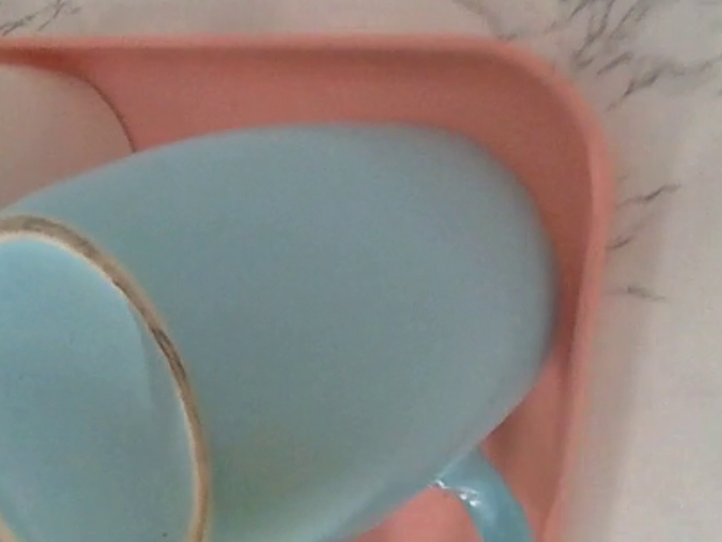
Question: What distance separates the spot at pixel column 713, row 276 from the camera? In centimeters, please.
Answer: 14.7 cm

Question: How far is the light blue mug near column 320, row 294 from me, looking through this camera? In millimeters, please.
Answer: 97 mm

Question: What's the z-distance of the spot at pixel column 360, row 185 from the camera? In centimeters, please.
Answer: 11.4 cm

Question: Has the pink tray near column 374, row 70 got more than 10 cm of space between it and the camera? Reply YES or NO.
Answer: YES

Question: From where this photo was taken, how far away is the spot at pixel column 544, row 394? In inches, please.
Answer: 6.4 in

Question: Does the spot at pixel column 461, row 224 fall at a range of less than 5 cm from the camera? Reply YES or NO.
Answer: NO

